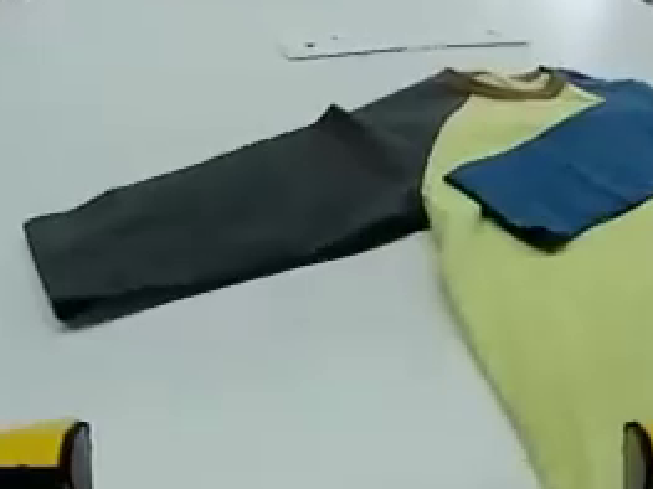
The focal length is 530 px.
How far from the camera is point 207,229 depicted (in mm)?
311

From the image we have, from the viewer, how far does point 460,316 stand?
0.262 meters

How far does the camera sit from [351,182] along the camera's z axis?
0.345 metres

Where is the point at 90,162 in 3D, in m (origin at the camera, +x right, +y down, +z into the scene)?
(-0.183, -0.061, 0.374)

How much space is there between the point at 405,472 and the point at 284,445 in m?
0.052

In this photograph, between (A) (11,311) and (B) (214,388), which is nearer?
(B) (214,388)

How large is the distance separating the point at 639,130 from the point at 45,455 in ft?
1.566

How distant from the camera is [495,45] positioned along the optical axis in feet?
1.835

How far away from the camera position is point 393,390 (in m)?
0.230

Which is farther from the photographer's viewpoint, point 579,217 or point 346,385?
point 579,217

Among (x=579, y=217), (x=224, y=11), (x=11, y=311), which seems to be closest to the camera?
(x=11, y=311)

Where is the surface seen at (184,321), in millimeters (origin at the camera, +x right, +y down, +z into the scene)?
(-72, 40, 261)

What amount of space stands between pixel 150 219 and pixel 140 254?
31 mm

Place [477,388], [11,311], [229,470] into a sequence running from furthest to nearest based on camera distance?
[11,311] > [477,388] > [229,470]

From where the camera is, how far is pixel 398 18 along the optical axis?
62.2 cm

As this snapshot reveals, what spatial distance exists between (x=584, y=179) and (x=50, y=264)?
1.179 ft

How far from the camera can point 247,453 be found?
0.679 feet

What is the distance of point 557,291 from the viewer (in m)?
0.271

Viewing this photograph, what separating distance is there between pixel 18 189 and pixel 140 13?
43.1cm

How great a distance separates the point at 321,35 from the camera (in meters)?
0.568

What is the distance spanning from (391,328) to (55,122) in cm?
36.0

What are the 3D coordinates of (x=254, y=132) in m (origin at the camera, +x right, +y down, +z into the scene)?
(-0.057, -0.087, 0.402)

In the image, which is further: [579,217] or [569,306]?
[579,217]
